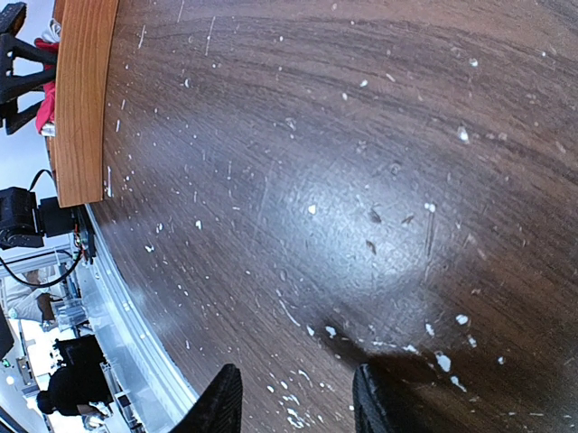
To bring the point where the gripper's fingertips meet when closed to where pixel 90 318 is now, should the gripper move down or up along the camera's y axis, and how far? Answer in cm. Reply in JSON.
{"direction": "down", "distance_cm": 22.5}

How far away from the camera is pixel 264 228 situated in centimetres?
11.3

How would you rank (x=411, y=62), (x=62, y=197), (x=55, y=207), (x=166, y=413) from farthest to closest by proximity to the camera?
(x=55, y=207) → (x=166, y=413) → (x=62, y=197) → (x=411, y=62)

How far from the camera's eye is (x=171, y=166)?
15.7 centimetres

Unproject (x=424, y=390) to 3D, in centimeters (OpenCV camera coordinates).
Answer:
(4.0, 5.4, 7.8)

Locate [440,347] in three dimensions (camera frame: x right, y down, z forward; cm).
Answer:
(4.1, 3.7, 7.3)

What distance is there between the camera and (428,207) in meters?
0.071

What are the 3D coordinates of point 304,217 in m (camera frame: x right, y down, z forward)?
(0.004, 0.001, 0.098)

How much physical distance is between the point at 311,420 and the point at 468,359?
3.29 inches

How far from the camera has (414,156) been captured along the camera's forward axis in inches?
2.79

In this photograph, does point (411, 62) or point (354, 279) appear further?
point (354, 279)

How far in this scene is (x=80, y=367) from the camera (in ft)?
4.793

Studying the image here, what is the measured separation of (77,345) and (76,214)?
1792 mm

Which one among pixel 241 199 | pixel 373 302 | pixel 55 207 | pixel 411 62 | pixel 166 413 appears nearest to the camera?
pixel 411 62

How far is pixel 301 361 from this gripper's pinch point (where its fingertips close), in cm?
2.2

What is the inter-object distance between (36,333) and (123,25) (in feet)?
6.550

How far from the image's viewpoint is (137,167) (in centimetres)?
19.5

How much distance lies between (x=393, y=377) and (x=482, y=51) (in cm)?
9.5

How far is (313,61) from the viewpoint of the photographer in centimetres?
8.5

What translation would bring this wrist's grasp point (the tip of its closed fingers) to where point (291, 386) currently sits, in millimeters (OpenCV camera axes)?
(-2, 21, 29)

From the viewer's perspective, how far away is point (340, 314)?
3.76 inches

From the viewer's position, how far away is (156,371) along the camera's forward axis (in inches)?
10.83

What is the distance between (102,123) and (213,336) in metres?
0.223

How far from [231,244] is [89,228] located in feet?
1.108

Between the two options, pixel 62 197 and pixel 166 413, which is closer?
pixel 62 197

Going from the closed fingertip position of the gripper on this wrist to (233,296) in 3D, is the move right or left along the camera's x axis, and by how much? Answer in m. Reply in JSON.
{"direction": "left", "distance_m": 0.029}
